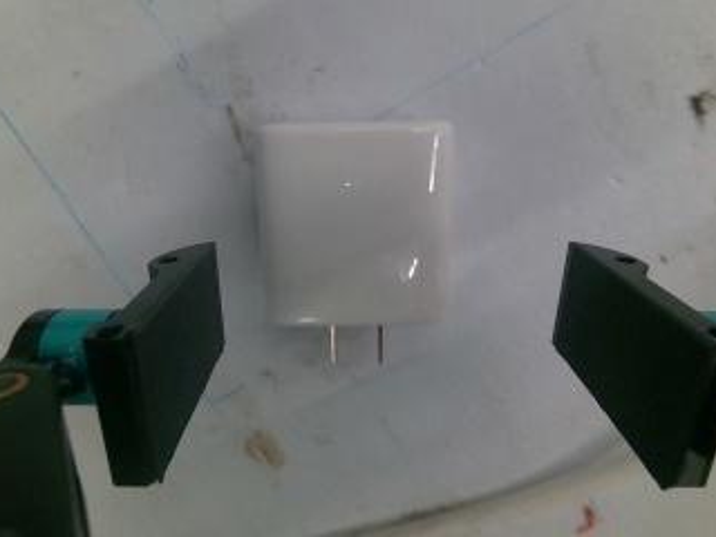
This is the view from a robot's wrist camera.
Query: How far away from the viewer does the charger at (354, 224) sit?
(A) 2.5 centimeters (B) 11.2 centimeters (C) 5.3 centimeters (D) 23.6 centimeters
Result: B
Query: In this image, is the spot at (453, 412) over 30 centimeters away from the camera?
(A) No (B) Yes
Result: A
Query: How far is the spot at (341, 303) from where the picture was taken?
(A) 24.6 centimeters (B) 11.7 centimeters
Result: B
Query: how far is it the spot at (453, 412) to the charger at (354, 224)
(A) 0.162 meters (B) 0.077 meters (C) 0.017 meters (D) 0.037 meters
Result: B
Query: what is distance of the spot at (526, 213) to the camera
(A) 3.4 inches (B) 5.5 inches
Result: B
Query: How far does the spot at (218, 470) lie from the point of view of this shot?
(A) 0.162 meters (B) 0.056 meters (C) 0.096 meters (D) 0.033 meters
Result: A
